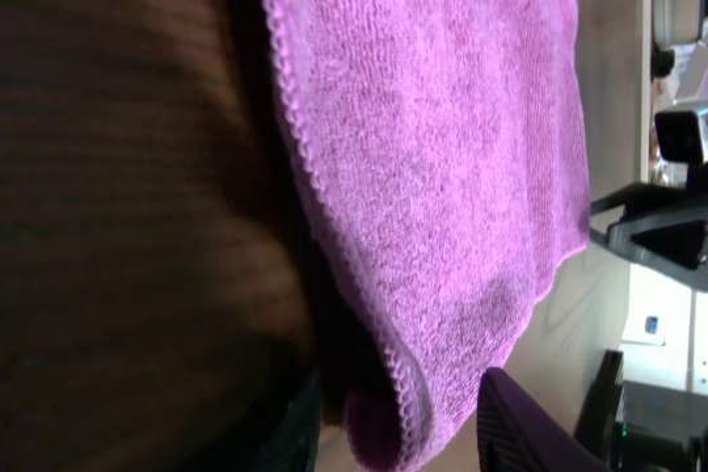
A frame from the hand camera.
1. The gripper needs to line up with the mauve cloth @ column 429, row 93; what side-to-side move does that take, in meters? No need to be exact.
Right by 0.01 meters.
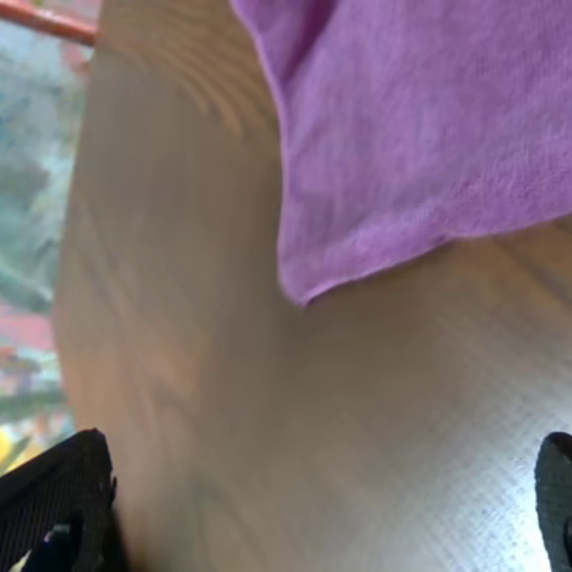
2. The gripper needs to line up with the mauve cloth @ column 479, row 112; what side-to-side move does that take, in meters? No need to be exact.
Right by 0.05 meters.
